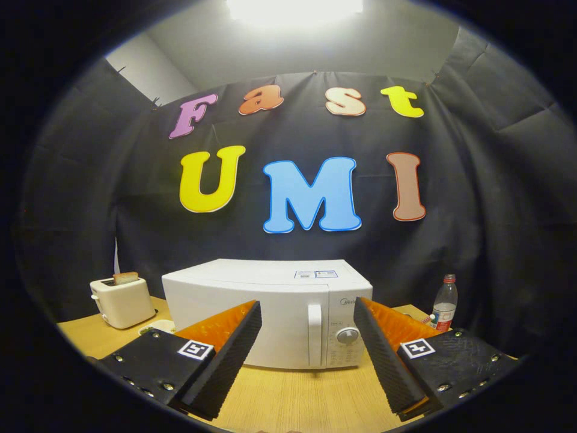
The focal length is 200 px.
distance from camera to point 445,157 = 589 millimeters.
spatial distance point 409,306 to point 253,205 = 721 millimeters.
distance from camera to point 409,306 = 541 millimeters.
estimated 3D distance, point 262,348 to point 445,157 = 948 millimeters.
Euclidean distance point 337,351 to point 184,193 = 814 millimeters.
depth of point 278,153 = 731 millimeters.
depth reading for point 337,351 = 264 millimeters.
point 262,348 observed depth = 280 millimeters.
